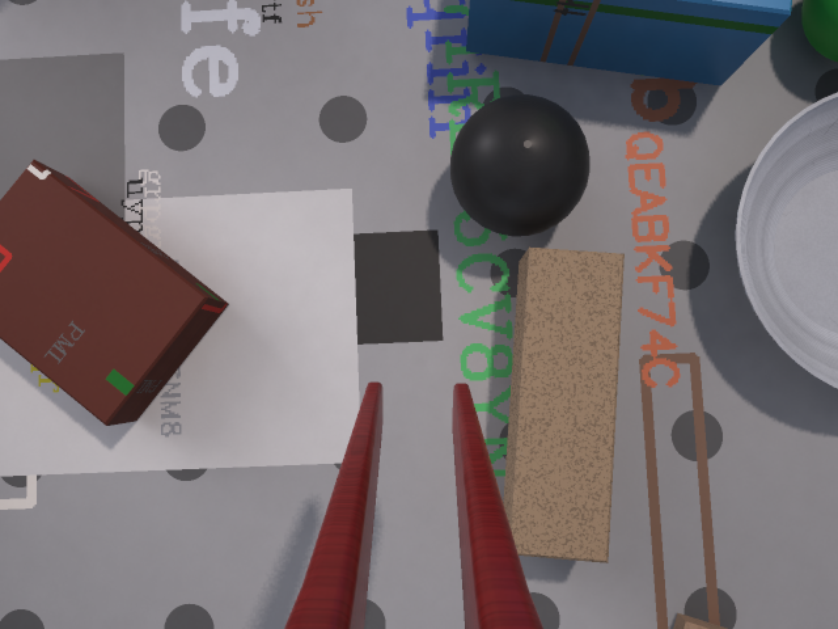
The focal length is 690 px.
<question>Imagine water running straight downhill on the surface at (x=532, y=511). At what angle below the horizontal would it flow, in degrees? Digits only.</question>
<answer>0</answer>
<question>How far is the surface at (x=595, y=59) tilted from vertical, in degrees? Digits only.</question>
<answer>0</answer>
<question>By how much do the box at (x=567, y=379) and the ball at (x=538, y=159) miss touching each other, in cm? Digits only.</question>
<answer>0.5</answer>
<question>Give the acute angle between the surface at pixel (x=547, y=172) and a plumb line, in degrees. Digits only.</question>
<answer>64</answer>
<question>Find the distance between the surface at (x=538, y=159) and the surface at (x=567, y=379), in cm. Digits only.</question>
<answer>6.3</answer>
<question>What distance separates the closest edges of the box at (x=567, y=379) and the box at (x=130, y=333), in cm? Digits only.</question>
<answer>9.7</answer>
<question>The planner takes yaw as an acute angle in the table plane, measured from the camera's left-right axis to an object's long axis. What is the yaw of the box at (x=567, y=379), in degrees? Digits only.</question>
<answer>86</answer>
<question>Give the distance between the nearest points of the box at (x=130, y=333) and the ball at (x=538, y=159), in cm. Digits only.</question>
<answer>8.3</answer>
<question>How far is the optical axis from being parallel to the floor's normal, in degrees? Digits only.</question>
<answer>5</answer>
